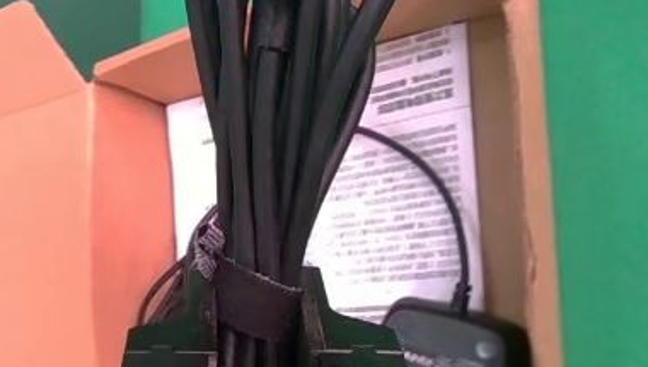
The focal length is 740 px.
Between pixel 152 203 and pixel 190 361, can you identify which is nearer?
pixel 190 361

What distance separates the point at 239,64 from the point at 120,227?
16.8 cm

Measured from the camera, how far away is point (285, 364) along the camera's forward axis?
152 millimetres

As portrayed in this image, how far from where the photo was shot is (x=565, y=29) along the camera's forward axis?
0.863 feet

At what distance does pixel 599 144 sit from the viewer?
0.25 metres

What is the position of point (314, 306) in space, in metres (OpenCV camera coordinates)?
(-0.002, 0.025, 0.149)

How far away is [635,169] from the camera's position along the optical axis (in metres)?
0.25

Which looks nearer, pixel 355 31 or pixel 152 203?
pixel 355 31

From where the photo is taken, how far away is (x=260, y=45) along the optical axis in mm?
142

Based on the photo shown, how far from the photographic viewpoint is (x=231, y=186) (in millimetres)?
146

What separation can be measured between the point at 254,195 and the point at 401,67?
150 millimetres

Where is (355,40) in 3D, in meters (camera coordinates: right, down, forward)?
(0.005, -0.027, 0.147)

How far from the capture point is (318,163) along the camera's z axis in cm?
14.7

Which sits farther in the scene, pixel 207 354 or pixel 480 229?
pixel 480 229

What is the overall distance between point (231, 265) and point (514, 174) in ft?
0.46

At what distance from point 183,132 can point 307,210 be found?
186mm

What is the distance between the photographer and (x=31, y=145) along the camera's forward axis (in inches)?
13.80
